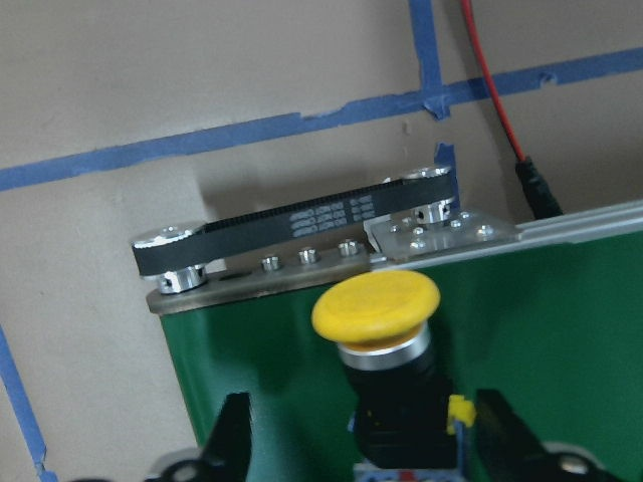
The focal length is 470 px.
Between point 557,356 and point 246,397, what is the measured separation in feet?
0.359

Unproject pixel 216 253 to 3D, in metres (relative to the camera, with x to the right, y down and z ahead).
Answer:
(-0.037, 0.004, 0.161)

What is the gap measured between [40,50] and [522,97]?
0.722ft

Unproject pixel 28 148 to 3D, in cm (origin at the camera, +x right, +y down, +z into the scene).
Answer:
(-13.8, -4.4, 21.7)

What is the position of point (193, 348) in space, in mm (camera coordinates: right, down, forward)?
(-46, 37, 164)

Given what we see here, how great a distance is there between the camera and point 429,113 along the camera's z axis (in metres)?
0.217

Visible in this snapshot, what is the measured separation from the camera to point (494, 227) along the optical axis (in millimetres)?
170

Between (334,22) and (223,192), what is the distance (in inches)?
3.63

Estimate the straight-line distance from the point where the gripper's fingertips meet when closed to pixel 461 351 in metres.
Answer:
0.041

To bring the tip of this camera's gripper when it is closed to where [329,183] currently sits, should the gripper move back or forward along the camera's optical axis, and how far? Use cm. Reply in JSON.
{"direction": "forward", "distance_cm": 6.3}

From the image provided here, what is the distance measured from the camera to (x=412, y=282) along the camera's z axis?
14.6cm

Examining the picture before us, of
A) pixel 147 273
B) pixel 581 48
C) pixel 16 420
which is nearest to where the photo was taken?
pixel 147 273

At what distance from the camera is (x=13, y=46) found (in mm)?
207

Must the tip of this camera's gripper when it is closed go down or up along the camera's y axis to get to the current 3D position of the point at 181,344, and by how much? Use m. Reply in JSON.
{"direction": "up", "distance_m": 0.022}

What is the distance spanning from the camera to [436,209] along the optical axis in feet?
0.609

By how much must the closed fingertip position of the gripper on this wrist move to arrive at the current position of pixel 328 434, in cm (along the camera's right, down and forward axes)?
(-1.1, 1.3, 1.1)

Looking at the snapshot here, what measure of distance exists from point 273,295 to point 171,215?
0.092 metres

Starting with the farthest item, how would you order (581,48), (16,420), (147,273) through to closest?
(16,420) > (581,48) > (147,273)

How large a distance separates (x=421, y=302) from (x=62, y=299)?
0.617 feet

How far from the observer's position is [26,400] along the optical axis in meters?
0.248

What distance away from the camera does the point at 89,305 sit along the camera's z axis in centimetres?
23.6

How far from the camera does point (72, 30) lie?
0.206 m

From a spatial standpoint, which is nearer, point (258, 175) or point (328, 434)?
point (328, 434)

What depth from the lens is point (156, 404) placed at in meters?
0.249

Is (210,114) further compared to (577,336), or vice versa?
(210,114)

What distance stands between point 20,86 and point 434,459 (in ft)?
0.757

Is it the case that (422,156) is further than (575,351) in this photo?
Yes
